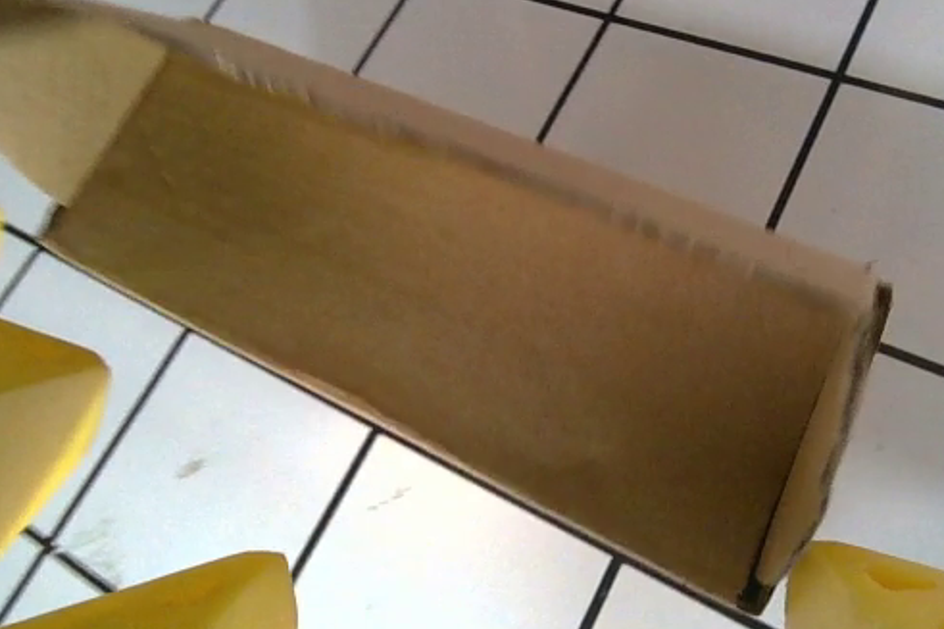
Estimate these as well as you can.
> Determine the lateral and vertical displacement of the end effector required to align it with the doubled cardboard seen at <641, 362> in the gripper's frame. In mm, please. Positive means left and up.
(-16, 14)
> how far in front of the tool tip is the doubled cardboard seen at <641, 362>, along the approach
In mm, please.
31
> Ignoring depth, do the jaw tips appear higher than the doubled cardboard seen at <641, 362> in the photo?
no
